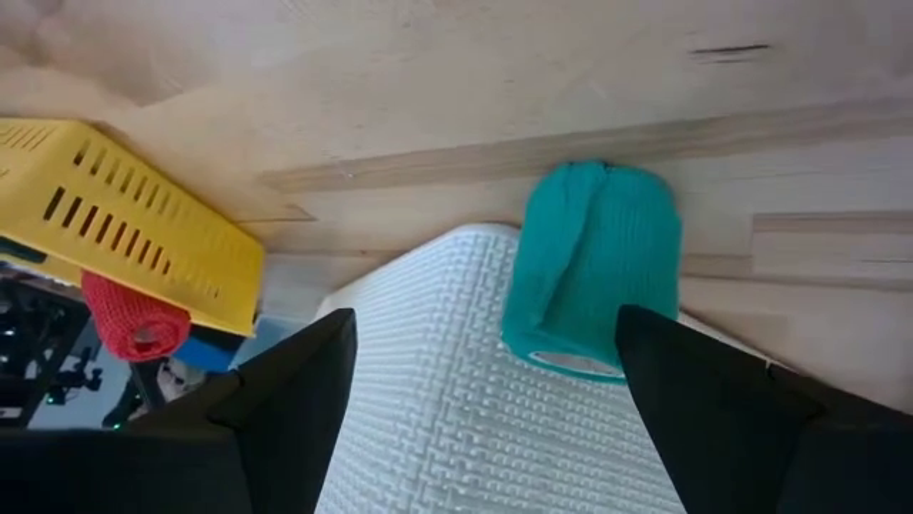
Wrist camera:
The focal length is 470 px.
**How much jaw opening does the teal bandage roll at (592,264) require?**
Best guess: 4.6 centimetres.

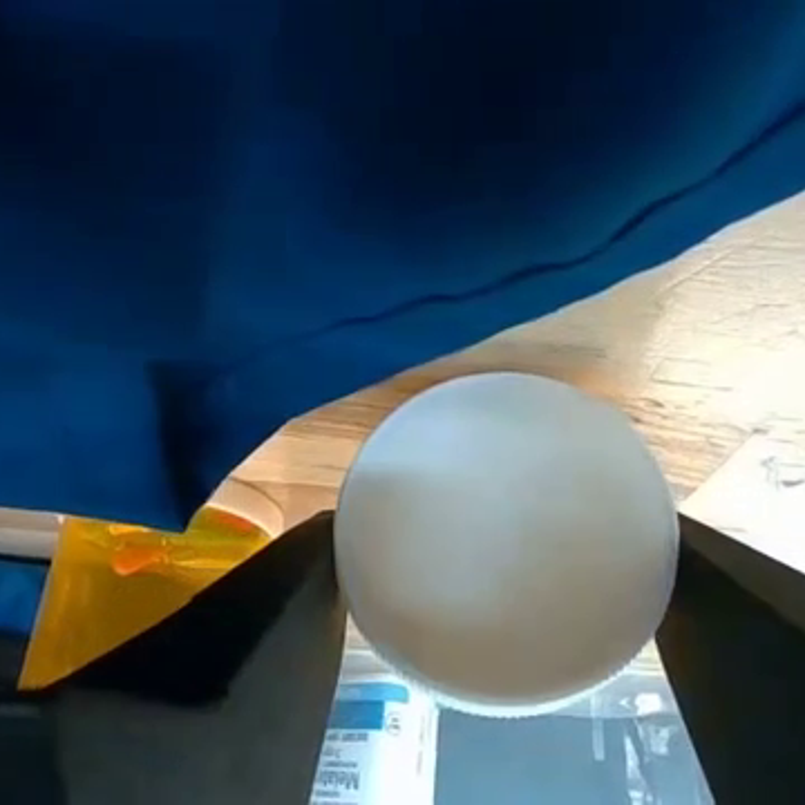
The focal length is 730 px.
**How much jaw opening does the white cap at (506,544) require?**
Best guess: 4.4 centimetres.

